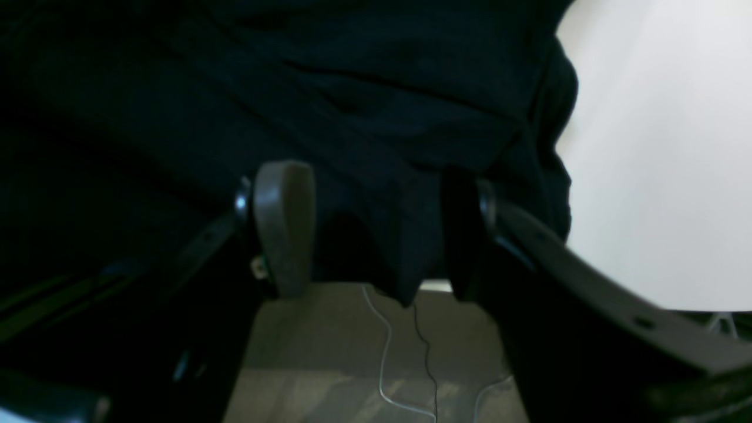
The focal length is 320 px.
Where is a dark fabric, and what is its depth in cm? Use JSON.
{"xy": [385, 90], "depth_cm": 14.1}
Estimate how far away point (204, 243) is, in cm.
7.5
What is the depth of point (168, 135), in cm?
13.5
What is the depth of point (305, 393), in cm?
94.7
